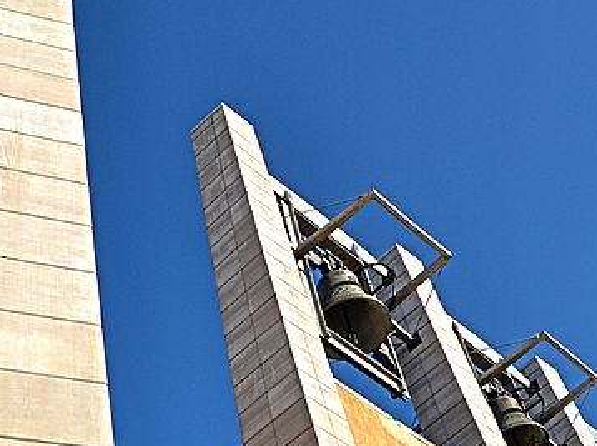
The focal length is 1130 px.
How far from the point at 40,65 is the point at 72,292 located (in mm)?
2712

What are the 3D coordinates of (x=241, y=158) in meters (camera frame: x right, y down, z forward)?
(-1.19, -1.36, 23.85)

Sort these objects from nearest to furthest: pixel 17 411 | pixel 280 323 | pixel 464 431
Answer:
pixel 17 411 < pixel 280 323 < pixel 464 431

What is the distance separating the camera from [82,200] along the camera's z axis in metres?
8.78

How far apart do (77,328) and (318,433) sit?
938cm

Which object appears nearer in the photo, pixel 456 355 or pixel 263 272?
pixel 263 272

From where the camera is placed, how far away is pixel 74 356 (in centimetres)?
752

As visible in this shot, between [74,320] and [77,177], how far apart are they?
158cm

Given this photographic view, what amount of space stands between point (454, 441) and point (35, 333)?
17969mm

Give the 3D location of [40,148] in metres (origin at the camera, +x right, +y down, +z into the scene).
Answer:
(-2.05, -0.59, 9.01)

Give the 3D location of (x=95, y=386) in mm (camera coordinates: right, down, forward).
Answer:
(-1307, 1048, 7413)

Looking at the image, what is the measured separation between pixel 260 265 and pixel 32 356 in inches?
530

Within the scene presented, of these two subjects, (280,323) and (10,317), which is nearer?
(10,317)

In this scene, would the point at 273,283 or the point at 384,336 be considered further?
the point at 384,336

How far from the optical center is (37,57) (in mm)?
9910

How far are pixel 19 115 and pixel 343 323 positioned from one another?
53.2ft

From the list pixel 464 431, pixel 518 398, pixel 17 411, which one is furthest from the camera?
pixel 518 398

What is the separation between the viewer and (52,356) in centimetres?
744

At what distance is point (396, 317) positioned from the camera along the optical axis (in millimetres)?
27606

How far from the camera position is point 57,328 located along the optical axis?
25.1 ft

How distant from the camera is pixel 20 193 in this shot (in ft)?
28.0

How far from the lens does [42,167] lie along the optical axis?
887 centimetres

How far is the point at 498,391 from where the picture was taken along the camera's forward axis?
30.5 m
